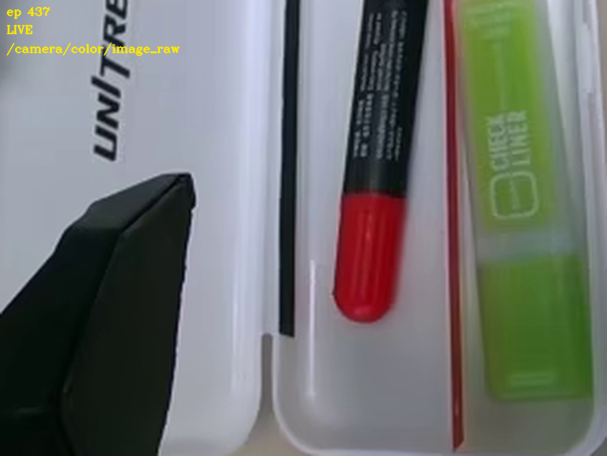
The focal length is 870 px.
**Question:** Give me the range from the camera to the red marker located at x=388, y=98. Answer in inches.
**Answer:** 9.1in

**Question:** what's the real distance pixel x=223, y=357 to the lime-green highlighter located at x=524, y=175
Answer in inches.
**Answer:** 3.7in

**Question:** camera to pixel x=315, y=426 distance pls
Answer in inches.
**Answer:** 9.5in

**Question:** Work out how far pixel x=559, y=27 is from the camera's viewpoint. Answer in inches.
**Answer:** 9.0in

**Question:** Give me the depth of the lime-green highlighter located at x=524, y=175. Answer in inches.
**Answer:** 8.7in

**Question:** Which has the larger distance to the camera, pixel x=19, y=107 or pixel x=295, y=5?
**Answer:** Pixel x=295, y=5

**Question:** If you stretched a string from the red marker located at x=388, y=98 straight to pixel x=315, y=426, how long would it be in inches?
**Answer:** 3.6in

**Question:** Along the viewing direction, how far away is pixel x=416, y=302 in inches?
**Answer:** 9.1in

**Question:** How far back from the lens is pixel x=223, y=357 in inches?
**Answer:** 9.5in

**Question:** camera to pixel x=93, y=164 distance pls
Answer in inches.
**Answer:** 8.6in

